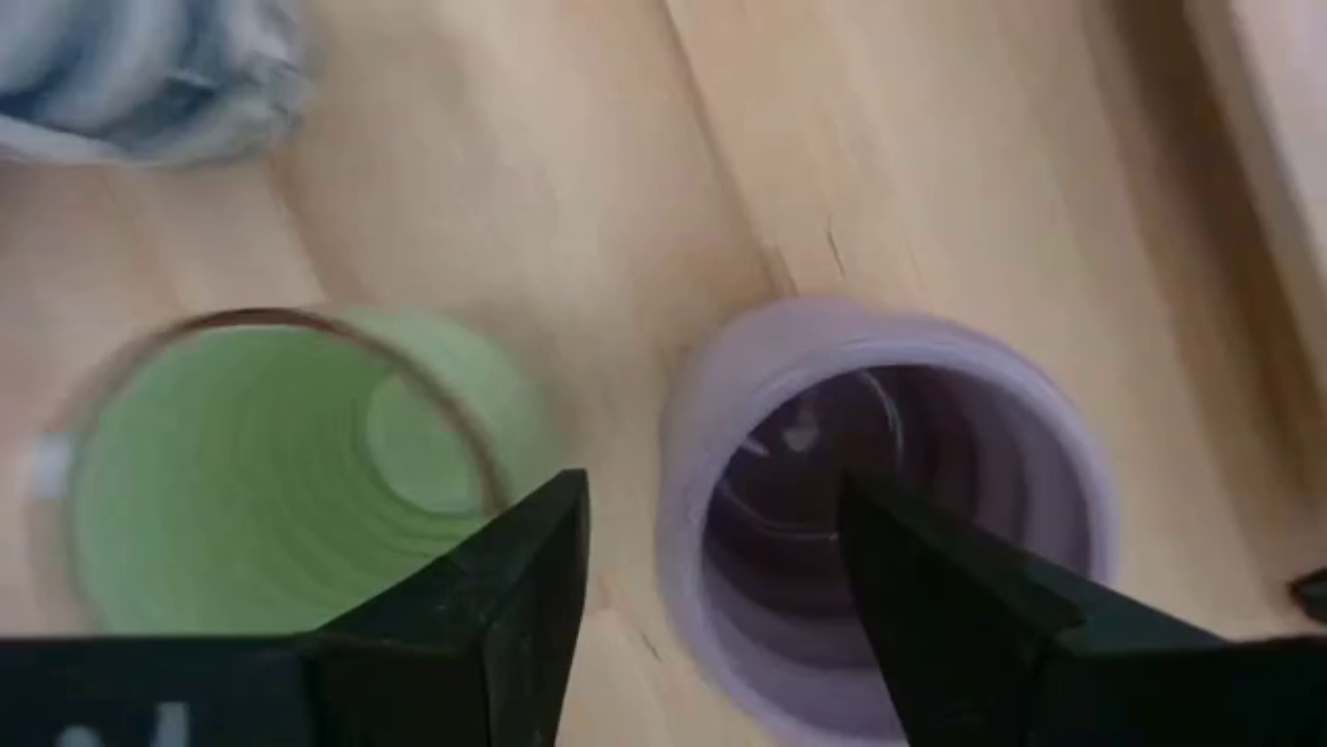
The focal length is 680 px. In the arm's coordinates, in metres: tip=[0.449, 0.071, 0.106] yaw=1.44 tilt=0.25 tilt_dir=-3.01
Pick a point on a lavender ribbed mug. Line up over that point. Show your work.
Lavender ribbed mug: at (927, 411)
Going straight down, the gripper lands at: (723, 493)
Error right in the picture: about 0.057 m
Error up in the picture: about 0.000 m
Picture right, in the arm's axes = (cos(yaw), sin(yaw)) = (cos(1.44), sin(1.44)) = (0.130, 0.991)
Picture up, in the arm's axes = (-sin(yaw), cos(yaw)) = (-0.991, 0.130)
Move = error right * picture right + error up * picture up = 0.057 * (0.130, 0.991) + 0.000 * (-0.991, 0.130) = (0.007, 0.056) m
Goal = tip + move = (0.449, 0.071) + (0.007, 0.056) = (0.456, 0.127) m
Length of the move = sqrt(0.007^2 + 0.056^2) = 0.056 m
Lined up before the move (within 0.02 m)? 0.056 >= 0.02, so no
